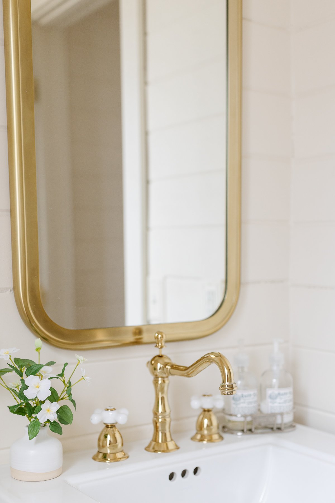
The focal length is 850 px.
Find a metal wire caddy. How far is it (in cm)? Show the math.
Pixel: (260, 423)
Opposite edges: (222, 426), (293, 422)
Span in the image = sqrt((293 - 222)**2 + (426 - 422)**2) = 71 px
True span ~ 13.7 cm
Depth = focal length * true span / span in the image = 850 * 13.7 / 71 = 164.0 cm
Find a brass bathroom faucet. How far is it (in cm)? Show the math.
Pixel: (162, 385)
Opposite edges: (145, 447), (207, 353)
Span in the image = sqrt((207 - 145)**2 + (447 - 353)**2) = 113 px
True span ~ 20.5 cm
Depth = focal length * true span / span in the image = 850 * 20.5 / 113 = 154.2 cm
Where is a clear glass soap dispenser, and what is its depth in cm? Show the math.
Pixel: (242, 393)
Opposite edges: (238, 430), (242, 340)
Span in the image = sqrt((242 - 238)**2 + (430 - 340)**2) = 90 px
True span ~ 17.5 cm
Depth = focal length * true span / span in the image = 850 * 17.5 / 90 = 165.3 cm
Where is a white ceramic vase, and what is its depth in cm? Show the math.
Pixel: (36, 457)
Opposite edges: (10, 468), (61, 446)
Span in the image = sqrt((61 - 10)**2 + (468 - 446)**2) = 56 px
True span ~ 9.1 cm
Depth = focal length * true span / span in the image = 850 * 9.1 / 56 = 138.1 cm
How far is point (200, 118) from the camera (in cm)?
166.5
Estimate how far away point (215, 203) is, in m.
1.68
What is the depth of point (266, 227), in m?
1.76
